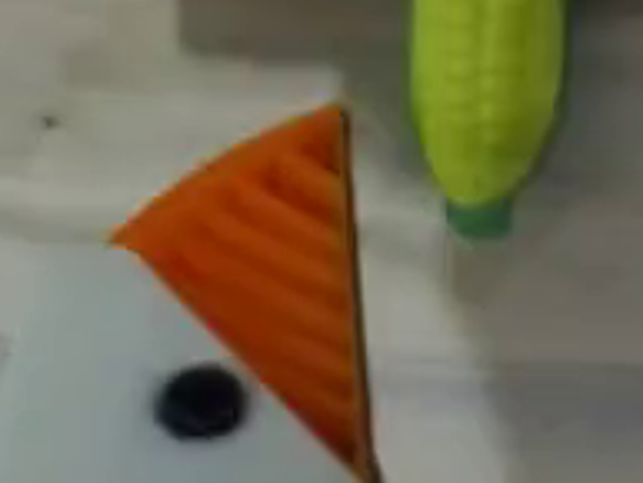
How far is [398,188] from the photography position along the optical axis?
0.996ft

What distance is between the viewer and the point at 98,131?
0.300m

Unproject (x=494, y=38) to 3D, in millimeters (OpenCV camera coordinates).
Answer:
(36, -42, 249)

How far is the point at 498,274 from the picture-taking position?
31.5 centimetres

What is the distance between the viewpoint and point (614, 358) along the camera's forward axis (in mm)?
326

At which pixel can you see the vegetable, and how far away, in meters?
(488, 4), 0.247 meters

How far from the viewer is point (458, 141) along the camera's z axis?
26.3 centimetres

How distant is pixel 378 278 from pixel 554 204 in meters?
0.049

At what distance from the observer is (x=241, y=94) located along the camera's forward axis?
29.3 centimetres

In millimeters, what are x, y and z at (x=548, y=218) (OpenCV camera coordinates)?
(57, -6, 305)

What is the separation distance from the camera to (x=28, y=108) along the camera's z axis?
0.977ft

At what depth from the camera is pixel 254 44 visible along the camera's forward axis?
0.286 meters

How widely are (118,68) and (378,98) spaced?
0.063 m

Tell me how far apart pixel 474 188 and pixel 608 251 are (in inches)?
2.26

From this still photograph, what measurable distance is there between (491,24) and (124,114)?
98 mm
